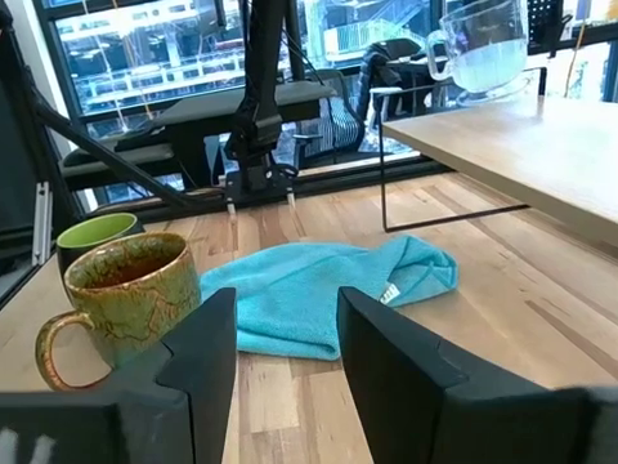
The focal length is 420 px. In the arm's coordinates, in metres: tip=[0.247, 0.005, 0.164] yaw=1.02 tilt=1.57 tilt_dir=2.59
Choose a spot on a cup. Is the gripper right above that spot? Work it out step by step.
Cup: pixel (122, 304)
Going straight down, the gripper lands: below the image
Error right in the image ~ -0.117 m
Error up in the image ~ 0.163 m
Image right, in the arm's axes = (cos(yaw), sin(yaw)) = (cos(1.02), sin(1.02)) = (0.523, 0.852)
Image up, in the arm's axes = (-sin(yaw), cos(yaw)) = (-0.852, 0.523)
Move = error right * image right + error up * image up = -0.117 * (0.523, 0.852) + 0.163 * (-0.852, 0.523) = (-0.200, -0.014) m
Target = tip + move = (0.247, 0.005) + (-0.200, -0.014) = (0.047, -0.009) m
Length of the move = sqrt((-0.200)**2 + (-0.014)**2) = 0.200 m
Lined up (within 0.02 m)? 0.200 >= 0.02, so no
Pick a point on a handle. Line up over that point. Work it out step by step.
Handle: pixel (71, 317)
Going straight down, the gripper lands: below the image
Error right in the image ~ -0.155 m
Error up in the image ~ 0.161 m
Image right, in the arm's axes = (cos(yaw), sin(yaw)) = (cos(1.02), sin(1.02)) = (0.523, 0.852)
Image up, in the arm's axes = (-sin(yaw), cos(yaw)) = (-0.852, 0.523)
Move = error right * image right + error up * image up = -0.155 * (0.523, 0.852) + 0.161 * (-0.852, 0.523) = (-0.218, -0.048) m
Target = tip + move = (0.247, 0.005) + (-0.218, -0.048) = (0.029, -0.043) m
Length of the move = sqrt((-0.218)**2 + (-0.048)**2) = 0.223 m
Lined up before moving (within 0.02 m)? 0.223 >= 0.02, so no
